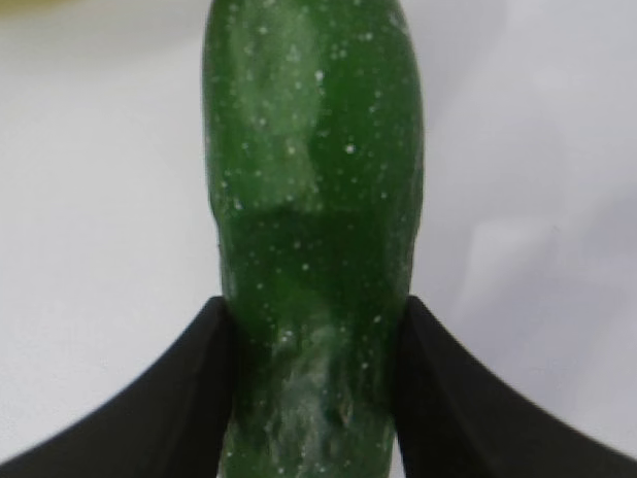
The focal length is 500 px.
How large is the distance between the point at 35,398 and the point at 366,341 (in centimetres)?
12.9

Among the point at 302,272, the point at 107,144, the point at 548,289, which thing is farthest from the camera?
the point at 548,289

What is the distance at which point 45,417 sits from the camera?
0.573 feet

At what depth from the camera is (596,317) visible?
212 mm

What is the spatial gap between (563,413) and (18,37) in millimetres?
245

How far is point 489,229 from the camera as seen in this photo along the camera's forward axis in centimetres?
18.5

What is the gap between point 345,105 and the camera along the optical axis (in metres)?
0.087

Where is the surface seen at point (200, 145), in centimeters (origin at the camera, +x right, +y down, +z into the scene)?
(-3.5, -2.8, 15.1)

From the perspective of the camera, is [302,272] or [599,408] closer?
[302,272]

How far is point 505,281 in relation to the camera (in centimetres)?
19.5

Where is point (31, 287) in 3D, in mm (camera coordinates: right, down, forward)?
(-88, 15, 157)

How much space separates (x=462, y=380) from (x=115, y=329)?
12.4 centimetres

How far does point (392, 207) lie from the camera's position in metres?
0.096

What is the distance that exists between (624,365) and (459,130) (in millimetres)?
138

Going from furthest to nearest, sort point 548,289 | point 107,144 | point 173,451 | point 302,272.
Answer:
point 548,289 > point 107,144 > point 302,272 > point 173,451

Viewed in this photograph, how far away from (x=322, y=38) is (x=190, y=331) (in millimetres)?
59

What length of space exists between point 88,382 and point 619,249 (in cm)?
20.3

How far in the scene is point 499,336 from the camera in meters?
0.204

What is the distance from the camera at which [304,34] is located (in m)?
0.084

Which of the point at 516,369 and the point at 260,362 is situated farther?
the point at 516,369

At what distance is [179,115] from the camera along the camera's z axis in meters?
0.147

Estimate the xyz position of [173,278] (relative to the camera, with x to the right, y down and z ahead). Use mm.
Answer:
(-47, 13, 165)
